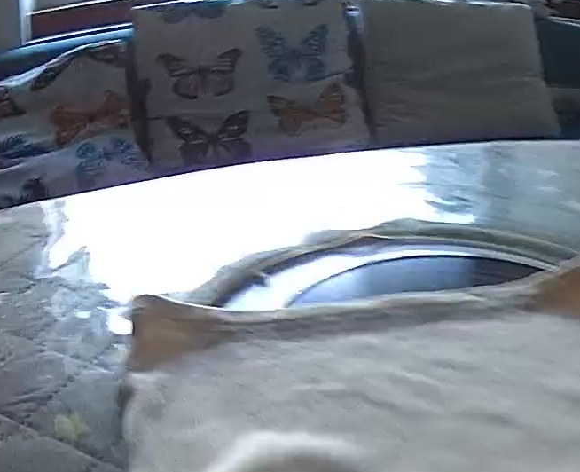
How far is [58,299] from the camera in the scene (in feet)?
1.332

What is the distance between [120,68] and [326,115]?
1.956 ft

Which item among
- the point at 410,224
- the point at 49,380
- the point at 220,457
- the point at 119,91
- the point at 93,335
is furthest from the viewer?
the point at 119,91

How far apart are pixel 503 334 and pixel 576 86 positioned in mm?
2079

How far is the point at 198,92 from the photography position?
1.790 m

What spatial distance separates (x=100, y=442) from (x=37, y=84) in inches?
63.40

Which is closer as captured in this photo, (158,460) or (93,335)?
(158,460)

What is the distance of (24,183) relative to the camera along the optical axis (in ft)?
5.056

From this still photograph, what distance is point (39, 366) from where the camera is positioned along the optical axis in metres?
0.336

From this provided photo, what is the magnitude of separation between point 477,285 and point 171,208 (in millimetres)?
261

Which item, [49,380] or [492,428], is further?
[49,380]

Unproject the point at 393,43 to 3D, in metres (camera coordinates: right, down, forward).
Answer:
(0.290, -0.596, 1.935)

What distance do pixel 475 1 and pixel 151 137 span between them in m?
1.196

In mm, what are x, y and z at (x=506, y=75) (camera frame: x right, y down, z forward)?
(660, -536, 1989)

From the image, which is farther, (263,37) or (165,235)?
(263,37)

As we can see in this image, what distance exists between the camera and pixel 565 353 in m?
0.323

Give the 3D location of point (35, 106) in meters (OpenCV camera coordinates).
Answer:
(-0.686, -0.379, 1.672)

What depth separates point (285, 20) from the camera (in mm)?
1825

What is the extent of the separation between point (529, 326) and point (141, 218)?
1.020 feet

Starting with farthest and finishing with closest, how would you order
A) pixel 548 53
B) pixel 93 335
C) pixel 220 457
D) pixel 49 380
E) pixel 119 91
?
1. pixel 548 53
2. pixel 119 91
3. pixel 93 335
4. pixel 49 380
5. pixel 220 457

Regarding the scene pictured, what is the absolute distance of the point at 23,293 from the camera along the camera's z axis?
16.54 inches

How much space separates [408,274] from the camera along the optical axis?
411 millimetres

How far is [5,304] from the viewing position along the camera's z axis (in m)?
0.405
